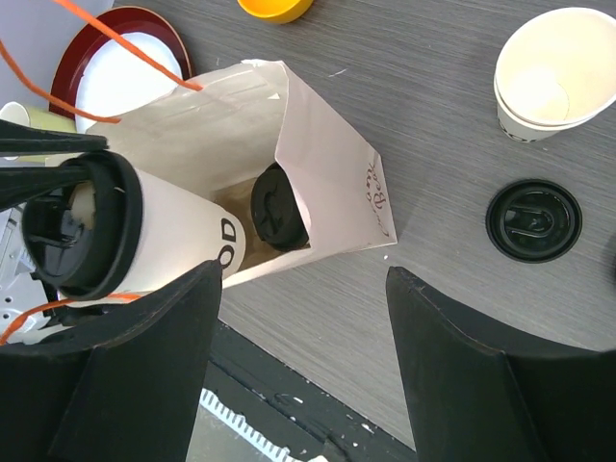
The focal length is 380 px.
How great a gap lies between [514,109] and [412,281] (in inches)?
9.71

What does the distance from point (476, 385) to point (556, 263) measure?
0.394 metres

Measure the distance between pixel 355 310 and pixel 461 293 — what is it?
4.98 inches

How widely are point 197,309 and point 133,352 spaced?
0.142ft

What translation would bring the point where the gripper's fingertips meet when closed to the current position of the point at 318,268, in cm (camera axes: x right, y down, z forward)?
(1.4, 3.1, 34.0)

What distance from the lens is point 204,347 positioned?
0.422 feet

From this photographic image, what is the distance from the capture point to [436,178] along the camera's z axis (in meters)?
0.437

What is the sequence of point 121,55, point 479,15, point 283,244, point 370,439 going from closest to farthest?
1. point 283,244
2. point 479,15
3. point 370,439
4. point 121,55

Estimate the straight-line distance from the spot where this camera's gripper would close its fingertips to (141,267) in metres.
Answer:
0.110

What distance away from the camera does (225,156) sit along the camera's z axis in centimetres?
37.6

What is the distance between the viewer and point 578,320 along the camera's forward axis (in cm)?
38.5

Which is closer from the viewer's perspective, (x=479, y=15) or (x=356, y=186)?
(x=356, y=186)

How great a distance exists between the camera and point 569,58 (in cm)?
28.7

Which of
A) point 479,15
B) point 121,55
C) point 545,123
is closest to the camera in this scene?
point 545,123

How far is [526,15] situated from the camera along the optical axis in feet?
1.324

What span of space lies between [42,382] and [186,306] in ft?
0.190

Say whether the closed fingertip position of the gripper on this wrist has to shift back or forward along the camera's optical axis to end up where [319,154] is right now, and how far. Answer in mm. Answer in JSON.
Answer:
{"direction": "forward", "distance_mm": 93}

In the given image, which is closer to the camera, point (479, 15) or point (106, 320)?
point (106, 320)

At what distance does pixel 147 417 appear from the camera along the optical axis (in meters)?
0.084

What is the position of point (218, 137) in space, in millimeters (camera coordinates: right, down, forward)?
(-80, -82, 331)

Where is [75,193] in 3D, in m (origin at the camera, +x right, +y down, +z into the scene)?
(-0.133, -0.021, 0.213)

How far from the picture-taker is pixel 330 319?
1.583ft

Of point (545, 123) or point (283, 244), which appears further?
point (283, 244)

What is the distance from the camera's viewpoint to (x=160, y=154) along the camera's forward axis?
0.337 metres

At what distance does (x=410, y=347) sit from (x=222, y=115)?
23.4 cm

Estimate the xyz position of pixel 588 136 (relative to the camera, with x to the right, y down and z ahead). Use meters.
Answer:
(0.287, -0.097, 0.383)

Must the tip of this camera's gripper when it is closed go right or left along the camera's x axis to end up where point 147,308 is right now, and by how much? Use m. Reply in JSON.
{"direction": "left", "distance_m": 0.039}
